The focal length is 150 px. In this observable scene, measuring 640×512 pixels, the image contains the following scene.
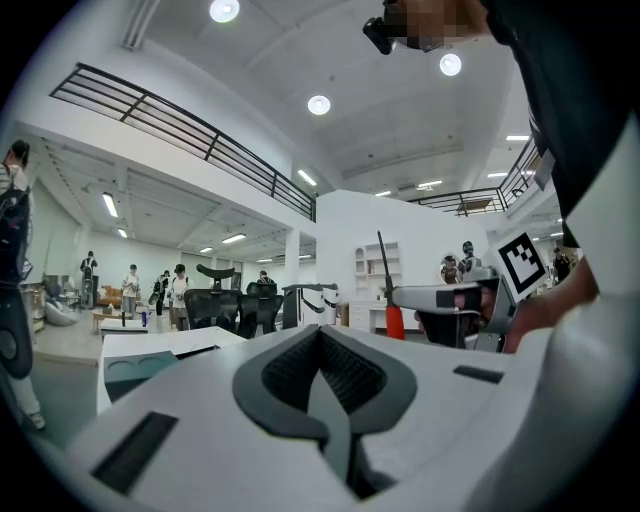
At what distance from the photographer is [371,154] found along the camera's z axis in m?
5.083

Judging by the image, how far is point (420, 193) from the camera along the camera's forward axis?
6.471m

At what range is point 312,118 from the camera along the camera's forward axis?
12.223 ft

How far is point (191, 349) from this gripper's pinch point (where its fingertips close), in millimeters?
790

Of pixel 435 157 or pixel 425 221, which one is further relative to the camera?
pixel 435 157

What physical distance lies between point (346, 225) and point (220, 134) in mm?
3280

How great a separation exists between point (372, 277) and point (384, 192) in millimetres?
5807

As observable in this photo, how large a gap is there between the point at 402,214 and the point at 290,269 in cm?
272.8

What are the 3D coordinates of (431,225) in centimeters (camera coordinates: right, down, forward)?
(231.0, -56.6, 263.3)

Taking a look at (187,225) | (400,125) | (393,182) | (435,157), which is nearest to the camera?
(187,225)

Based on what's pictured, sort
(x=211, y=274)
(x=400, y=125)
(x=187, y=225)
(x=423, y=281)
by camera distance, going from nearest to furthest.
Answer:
1. (x=211, y=274)
2. (x=423, y=281)
3. (x=187, y=225)
4. (x=400, y=125)

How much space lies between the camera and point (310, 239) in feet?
14.233

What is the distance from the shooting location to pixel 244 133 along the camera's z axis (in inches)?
99.97

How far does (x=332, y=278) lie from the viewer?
3584 millimetres

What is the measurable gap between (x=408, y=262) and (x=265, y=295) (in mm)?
2669

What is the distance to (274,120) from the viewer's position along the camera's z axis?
118.52 inches

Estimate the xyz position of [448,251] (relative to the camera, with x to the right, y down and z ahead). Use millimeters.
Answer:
(2528, -33, 2397)

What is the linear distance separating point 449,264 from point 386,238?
4.510 feet

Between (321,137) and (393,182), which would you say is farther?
(393,182)

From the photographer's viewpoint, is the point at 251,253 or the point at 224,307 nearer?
the point at 224,307

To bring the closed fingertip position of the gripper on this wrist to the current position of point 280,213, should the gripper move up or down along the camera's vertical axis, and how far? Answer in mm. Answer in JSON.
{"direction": "up", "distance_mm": 893}

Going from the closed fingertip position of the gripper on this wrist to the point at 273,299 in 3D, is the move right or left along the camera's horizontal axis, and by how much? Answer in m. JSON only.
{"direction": "left", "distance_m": 0.517}

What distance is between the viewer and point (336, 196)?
13.166ft

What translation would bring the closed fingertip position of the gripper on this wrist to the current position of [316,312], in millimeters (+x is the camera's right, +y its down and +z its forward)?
(-36, 951, 2338)

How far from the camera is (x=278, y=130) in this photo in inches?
123.80

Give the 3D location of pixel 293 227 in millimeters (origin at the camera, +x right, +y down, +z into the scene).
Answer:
(-565, -591, 3399)

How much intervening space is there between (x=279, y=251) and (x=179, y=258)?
3.939m
